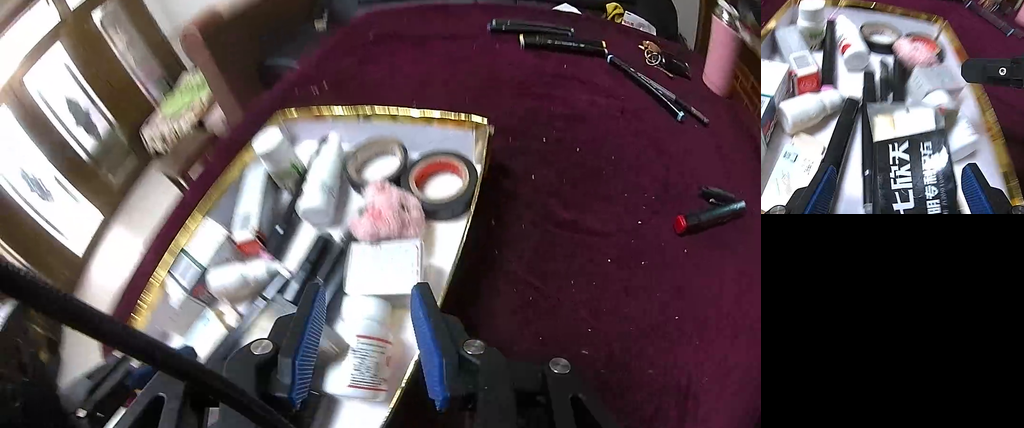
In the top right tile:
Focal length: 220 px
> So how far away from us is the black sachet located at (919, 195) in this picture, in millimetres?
125 millimetres
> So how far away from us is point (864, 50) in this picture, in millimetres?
222 millimetres
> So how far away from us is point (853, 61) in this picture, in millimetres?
221 millimetres
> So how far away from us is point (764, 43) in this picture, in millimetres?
190 millimetres
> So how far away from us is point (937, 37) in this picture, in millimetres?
298 millimetres
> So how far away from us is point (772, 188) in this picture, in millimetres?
122 millimetres
